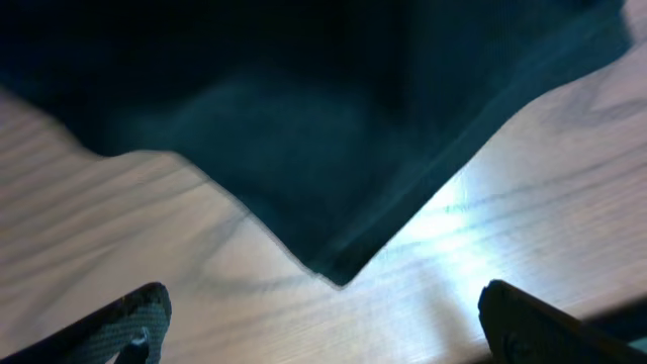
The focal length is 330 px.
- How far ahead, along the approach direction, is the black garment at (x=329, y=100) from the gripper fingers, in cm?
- 5.5 centimeters.
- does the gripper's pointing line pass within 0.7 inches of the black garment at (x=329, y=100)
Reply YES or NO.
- NO.
